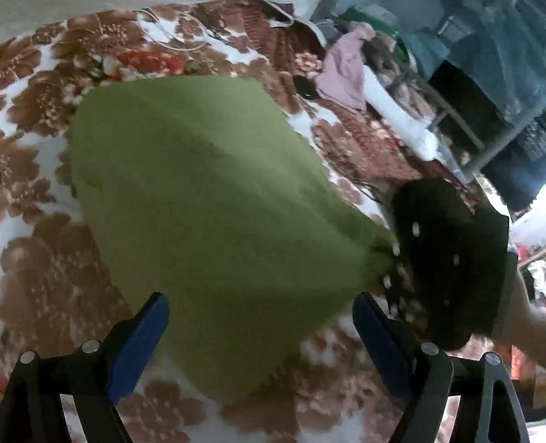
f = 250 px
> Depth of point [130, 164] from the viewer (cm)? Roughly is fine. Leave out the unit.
23
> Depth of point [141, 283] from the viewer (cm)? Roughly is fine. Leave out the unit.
22
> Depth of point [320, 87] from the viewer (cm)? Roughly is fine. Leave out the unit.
65
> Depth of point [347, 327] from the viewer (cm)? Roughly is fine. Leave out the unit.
31
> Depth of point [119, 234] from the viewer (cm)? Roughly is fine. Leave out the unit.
22
